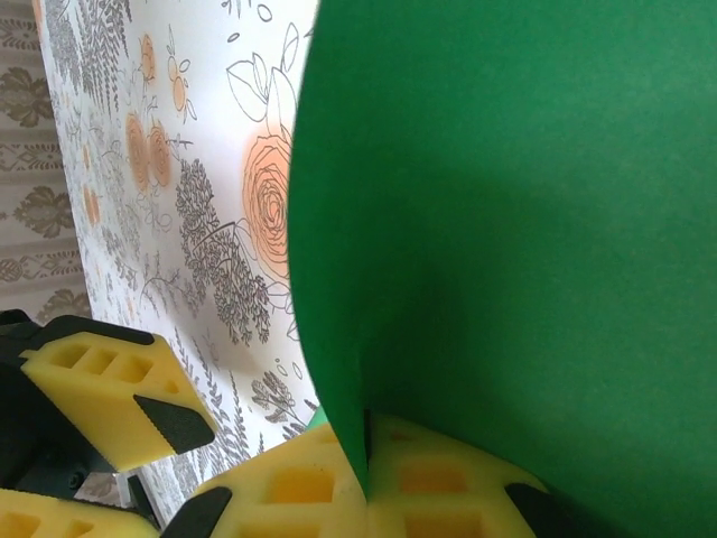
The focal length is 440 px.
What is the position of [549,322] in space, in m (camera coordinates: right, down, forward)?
(0.025, 0.007, 0.058)

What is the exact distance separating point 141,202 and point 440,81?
222 millimetres

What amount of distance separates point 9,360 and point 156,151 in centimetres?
10.4

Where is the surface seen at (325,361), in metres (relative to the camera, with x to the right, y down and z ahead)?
(-0.005, 0.013, 0.062)

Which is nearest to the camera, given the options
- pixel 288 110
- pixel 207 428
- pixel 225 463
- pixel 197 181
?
pixel 288 110

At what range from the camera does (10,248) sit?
55.5 centimetres

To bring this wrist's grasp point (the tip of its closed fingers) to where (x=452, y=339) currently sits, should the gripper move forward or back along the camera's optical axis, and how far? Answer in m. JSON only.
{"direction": "back", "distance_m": 0.023}

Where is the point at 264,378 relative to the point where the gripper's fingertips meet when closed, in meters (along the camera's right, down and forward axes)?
(-0.034, 0.001, 0.054)

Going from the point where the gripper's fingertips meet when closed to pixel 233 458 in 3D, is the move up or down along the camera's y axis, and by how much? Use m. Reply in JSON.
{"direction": "down", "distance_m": 0.049}

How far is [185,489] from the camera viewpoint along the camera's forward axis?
29.0 cm

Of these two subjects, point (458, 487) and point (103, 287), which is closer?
point (458, 487)

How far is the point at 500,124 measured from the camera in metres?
0.056

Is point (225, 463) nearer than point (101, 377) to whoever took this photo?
No

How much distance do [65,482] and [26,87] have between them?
56.2 cm

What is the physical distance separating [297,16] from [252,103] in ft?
0.097

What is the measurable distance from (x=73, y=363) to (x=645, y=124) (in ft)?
0.553

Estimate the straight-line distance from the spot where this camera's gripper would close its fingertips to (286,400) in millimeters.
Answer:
50

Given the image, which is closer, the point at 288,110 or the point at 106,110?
the point at 288,110

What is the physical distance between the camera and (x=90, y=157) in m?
0.345

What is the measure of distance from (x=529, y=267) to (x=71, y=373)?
143mm

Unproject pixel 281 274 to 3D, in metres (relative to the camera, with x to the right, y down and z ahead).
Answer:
(-0.023, 0.002, 0.124)

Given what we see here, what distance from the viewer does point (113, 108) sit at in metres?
0.247

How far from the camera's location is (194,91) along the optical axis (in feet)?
0.491

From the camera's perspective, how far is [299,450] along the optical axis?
0.241 ft

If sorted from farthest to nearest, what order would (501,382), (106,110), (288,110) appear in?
(106,110) > (288,110) > (501,382)

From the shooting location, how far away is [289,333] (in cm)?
12.7

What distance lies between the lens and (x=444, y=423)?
76 mm
